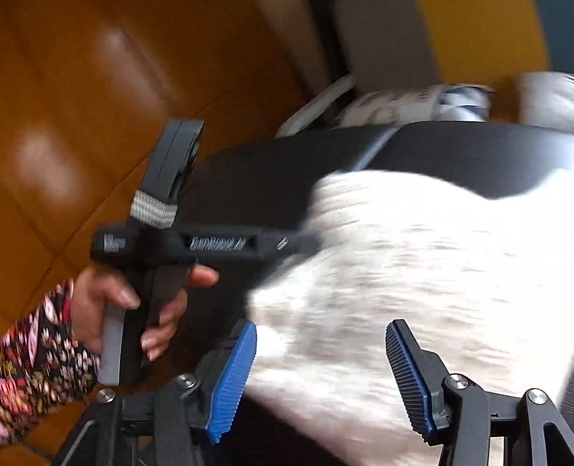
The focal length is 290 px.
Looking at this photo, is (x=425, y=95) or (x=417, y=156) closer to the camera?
(x=417, y=156)

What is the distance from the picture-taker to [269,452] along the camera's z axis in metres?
0.19

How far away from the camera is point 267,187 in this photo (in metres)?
0.58

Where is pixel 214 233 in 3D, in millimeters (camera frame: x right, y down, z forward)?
(-46, 0, 181)

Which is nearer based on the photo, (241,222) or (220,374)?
(220,374)

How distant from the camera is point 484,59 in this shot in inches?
24.78

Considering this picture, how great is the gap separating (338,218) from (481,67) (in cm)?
87.9

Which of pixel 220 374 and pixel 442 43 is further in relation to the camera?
pixel 442 43

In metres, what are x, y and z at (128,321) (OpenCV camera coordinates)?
(-0.122, 0.064, 0.188)

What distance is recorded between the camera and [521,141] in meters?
0.27

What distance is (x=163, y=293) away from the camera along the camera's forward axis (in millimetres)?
197

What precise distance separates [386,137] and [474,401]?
0.48 m

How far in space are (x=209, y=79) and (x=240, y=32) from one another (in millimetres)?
279

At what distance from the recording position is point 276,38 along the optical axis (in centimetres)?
118.2

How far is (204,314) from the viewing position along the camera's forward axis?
0.38 meters

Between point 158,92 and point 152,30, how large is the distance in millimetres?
281

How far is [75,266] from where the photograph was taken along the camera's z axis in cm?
94.7
